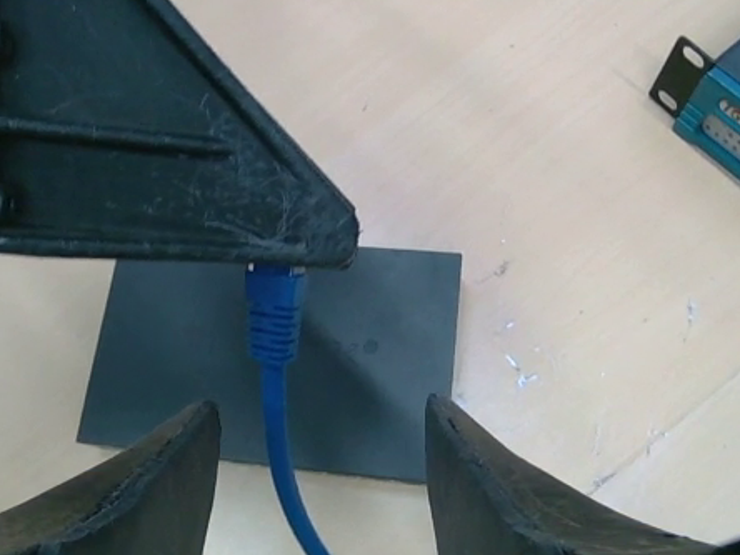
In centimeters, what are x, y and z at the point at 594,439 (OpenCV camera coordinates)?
(9.5, 6.9, 27.9)

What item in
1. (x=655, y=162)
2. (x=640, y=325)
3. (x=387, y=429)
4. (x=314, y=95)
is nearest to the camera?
(x=387, y=429)

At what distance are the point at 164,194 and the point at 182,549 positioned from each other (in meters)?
0.070

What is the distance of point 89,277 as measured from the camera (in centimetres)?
32.5

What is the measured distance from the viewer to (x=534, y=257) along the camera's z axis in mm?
310

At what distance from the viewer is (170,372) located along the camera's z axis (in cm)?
28.0

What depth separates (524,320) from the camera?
30.0 centimetres

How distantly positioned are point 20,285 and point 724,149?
34.5 cm

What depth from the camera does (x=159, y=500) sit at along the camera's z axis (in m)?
0.095

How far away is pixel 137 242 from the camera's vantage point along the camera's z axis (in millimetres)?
132

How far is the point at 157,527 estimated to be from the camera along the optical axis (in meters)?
0.094

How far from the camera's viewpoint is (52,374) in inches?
12.12

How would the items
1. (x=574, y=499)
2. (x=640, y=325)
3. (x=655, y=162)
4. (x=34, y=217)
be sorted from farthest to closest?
(x=655, y=162) > (x=640, y=325) > (x=34, y=217) > (x=574, y=499)

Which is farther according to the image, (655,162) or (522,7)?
(522,7)

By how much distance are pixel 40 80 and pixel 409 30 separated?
268 mm

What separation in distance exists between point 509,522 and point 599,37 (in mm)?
328

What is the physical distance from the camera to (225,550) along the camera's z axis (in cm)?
27.2

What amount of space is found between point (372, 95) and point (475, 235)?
9.5 centimetres

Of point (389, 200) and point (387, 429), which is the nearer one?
point (387, 429)

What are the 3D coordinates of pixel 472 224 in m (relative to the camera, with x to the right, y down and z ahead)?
(0.048, -0.025, 0.319)

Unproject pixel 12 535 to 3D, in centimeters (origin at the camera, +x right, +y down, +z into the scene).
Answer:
(-4.1, 2.9, 7.1)

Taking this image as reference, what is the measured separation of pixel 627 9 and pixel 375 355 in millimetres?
229
